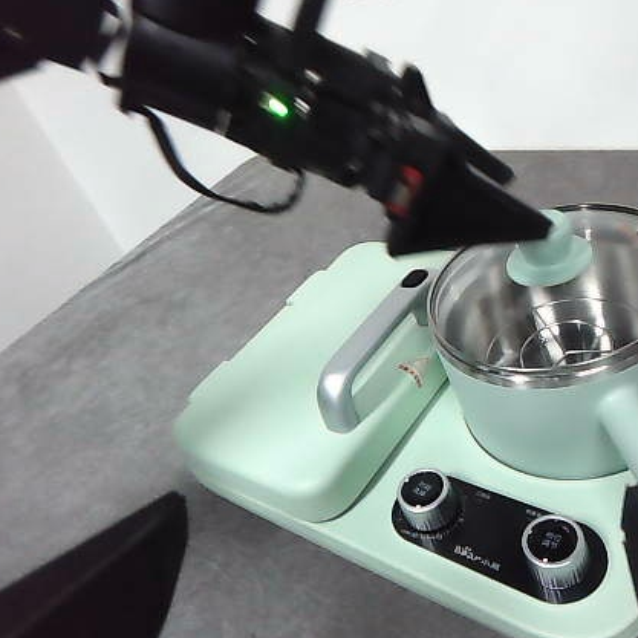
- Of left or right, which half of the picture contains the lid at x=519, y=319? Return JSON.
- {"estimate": "right"}
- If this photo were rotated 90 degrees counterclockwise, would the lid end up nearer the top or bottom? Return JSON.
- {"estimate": "top"}
